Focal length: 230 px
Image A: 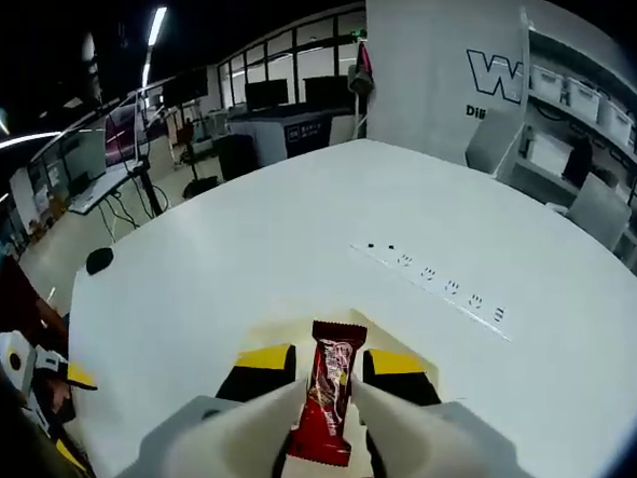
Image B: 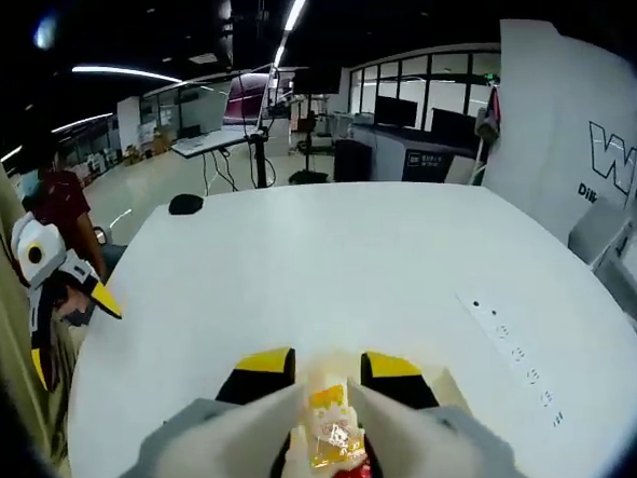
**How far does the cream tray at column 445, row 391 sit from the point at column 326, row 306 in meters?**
I get 0.169m.

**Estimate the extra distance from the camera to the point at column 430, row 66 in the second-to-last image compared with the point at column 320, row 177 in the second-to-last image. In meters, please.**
By about 0.964m.

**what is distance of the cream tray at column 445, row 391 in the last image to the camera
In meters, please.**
0.148m.

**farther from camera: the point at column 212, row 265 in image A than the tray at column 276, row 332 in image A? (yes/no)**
yes

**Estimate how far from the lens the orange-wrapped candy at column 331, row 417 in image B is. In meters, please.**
Depth: 0.137m.

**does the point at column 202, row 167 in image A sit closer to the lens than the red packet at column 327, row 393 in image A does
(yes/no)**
no

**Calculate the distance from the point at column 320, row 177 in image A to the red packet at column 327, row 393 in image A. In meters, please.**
Estimated: 0.543m.

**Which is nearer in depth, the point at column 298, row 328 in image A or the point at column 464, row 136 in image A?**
the point at column 298, row 328 in image A

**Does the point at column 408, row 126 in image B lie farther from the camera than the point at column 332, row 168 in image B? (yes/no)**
no

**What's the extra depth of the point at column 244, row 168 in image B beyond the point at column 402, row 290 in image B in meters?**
I'd say 2.984m.

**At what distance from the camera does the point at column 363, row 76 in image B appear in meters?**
It's about 4.780m away.

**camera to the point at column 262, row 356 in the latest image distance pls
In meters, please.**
It's 0.091m away.

